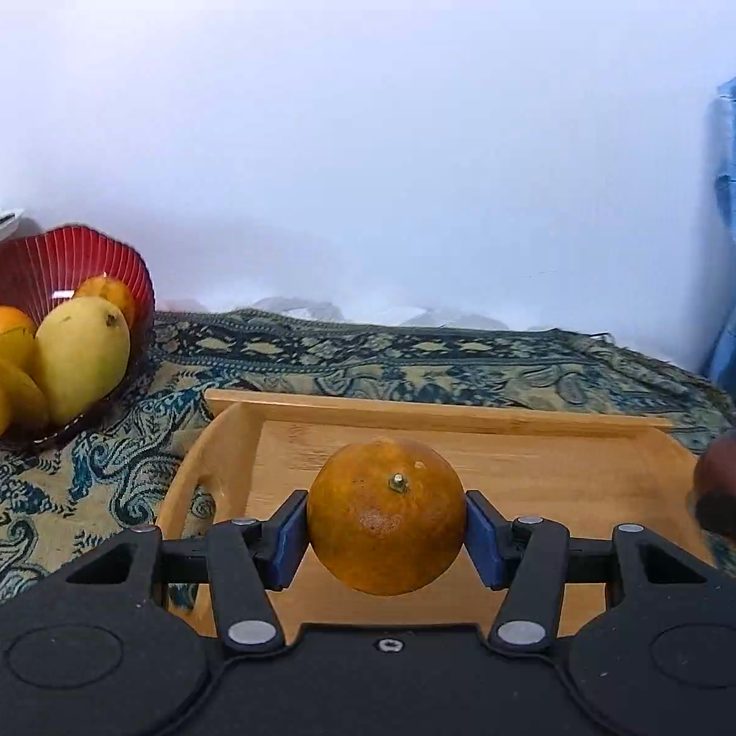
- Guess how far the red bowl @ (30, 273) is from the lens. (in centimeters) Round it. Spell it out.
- thirty-three centimetres
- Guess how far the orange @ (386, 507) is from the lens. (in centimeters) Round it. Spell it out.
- twelve centimetres
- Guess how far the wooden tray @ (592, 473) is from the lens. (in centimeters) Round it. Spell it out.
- thirty-one centimetres
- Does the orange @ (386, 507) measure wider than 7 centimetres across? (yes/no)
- no
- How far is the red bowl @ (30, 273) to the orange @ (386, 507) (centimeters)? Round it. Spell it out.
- forty-three centimetres
